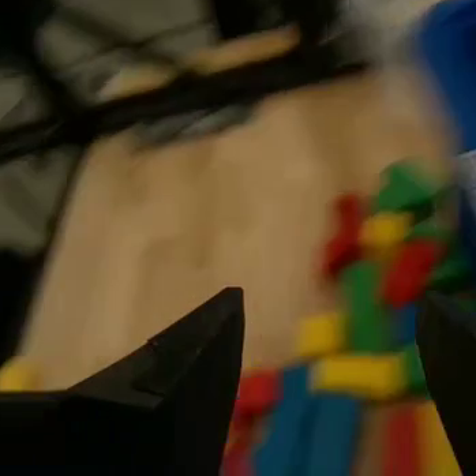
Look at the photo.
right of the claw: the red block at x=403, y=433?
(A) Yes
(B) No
(A) Yes
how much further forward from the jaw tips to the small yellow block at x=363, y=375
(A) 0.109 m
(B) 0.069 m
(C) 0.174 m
(C) 0.174 m
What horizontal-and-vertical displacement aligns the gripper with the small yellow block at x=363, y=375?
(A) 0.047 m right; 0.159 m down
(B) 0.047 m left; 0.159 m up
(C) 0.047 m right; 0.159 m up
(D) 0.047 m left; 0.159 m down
(A) 0.047 m right; 0.159 m down
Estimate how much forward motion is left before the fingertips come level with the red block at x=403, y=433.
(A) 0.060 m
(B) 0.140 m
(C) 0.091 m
(B) 0.140 m
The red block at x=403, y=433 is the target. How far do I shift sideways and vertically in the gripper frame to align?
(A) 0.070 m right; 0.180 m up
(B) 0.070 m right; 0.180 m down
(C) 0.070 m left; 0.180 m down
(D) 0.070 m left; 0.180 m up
(B) 0.070 m right; 0.180 m down
